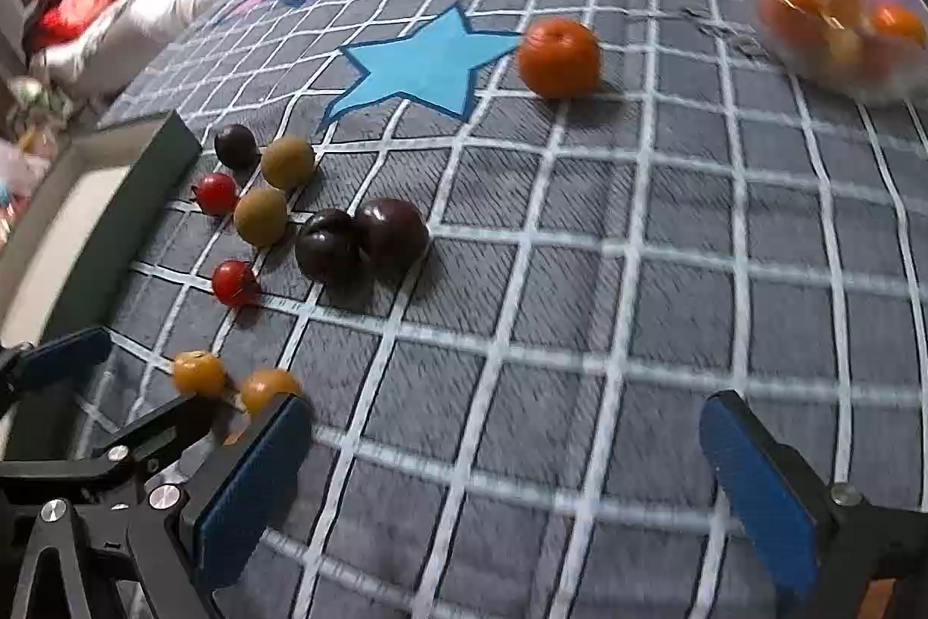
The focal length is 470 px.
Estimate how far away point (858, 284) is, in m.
0.135
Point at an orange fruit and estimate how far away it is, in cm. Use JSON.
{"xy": [559, 52], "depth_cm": 18.6}
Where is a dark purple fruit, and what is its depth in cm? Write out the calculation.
Position in the image: (391, 227)
Endpoints: (375, 199), (409, 268)
Span in pixels = √((409 − 375)² + (268 − 199)²) = 77 px
True span ≈ 2.8 cm
Depth = focal length × true span / span in pixels = 470 × 2.8 / 77 = 17.1 cm
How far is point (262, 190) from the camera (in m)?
0.184
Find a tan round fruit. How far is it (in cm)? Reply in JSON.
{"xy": [260, 216], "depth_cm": 18.1}
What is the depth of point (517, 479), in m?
0.125
